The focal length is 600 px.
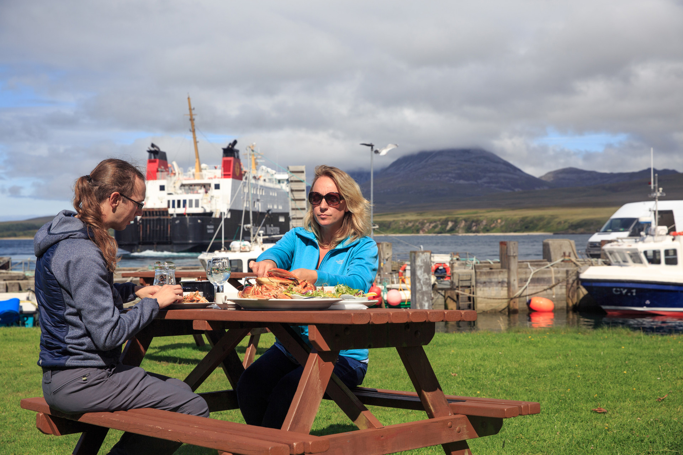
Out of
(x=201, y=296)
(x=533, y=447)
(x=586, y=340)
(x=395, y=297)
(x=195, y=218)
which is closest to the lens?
(x=201, y=296)

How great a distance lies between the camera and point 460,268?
23.7 metres

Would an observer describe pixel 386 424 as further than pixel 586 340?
No

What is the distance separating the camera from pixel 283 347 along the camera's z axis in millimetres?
3469

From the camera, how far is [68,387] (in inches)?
101

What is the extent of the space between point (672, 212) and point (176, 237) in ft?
125

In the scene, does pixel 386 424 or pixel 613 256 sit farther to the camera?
pixel 613 256

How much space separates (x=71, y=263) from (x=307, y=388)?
43.8 inches

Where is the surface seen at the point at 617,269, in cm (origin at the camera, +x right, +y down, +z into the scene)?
(959, 145, 2086)

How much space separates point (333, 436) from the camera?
93.7 inches

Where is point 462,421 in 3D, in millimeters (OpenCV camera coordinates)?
(572, 915, 2836)

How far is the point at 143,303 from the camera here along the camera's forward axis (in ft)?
9.02

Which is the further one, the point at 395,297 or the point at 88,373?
the point at 395,297

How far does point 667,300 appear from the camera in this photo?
20.0 m

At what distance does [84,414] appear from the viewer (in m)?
2.68

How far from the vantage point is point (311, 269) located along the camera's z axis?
3246 millimetres

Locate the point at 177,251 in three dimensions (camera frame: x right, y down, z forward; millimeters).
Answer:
(-14684, 2184, 53812)

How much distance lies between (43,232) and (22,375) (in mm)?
5022

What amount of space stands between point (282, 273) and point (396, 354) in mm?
5370

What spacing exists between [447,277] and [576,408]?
19.9 m

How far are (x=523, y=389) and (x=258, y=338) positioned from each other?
2683 millimetres

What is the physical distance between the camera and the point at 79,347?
2545 mm

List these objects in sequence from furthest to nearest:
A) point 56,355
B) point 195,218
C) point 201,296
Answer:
point 195,218 > point 201,296 > point 56,355
